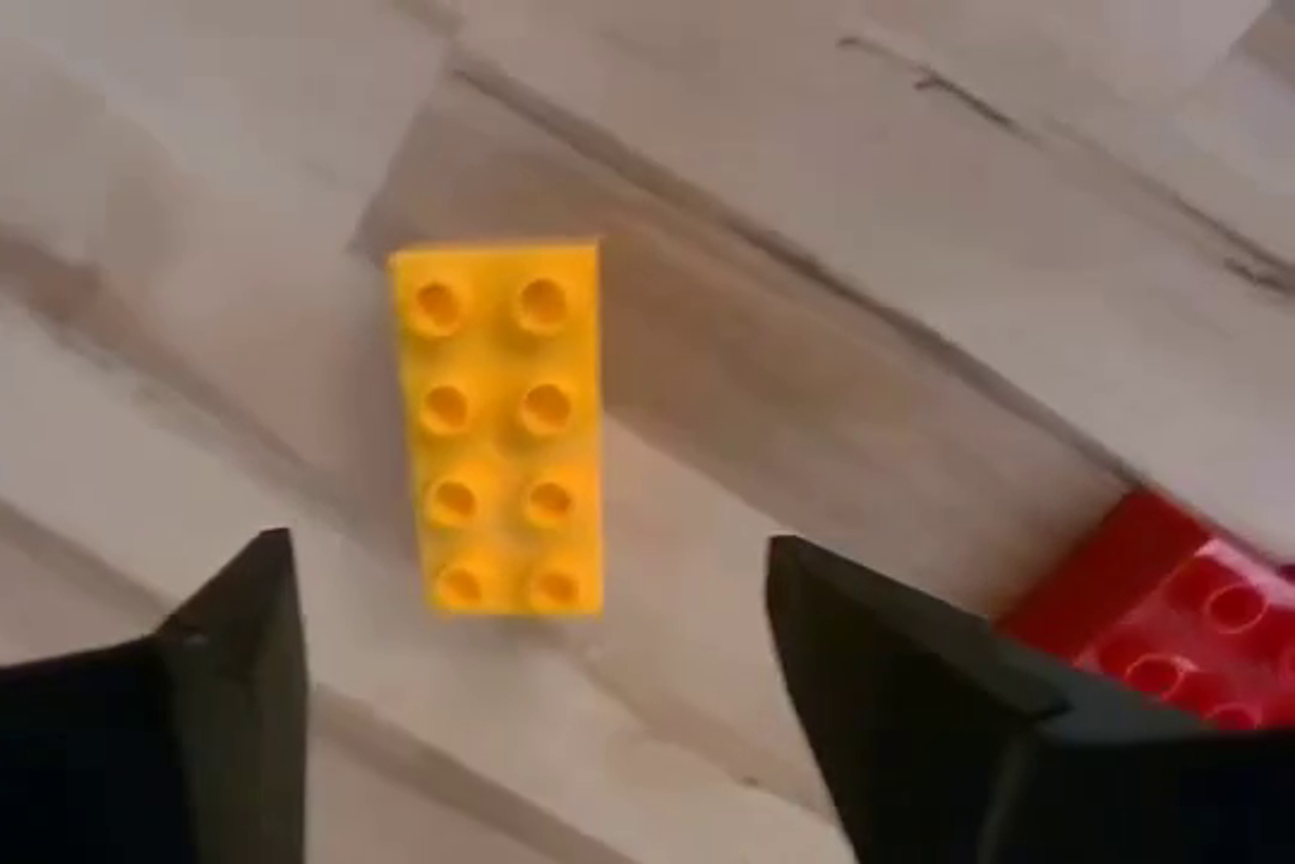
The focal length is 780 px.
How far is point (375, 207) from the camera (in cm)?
13.7
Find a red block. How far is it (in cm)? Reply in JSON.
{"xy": [1159, 610], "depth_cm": 12.7}
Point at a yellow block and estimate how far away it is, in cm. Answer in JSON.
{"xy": [492, 301], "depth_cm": 12.0}
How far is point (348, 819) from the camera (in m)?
0.19
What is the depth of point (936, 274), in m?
0.13
